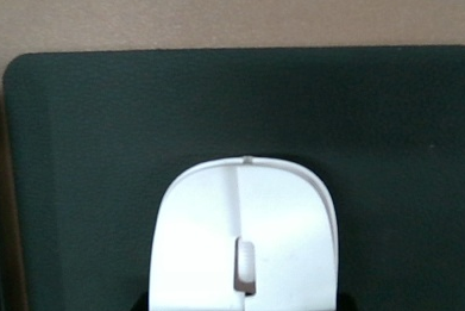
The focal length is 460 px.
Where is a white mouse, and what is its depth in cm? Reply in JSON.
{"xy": [244, 224], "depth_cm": 13.3}
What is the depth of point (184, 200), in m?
0.14
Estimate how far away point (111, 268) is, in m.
0.17
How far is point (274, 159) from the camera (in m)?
0.14
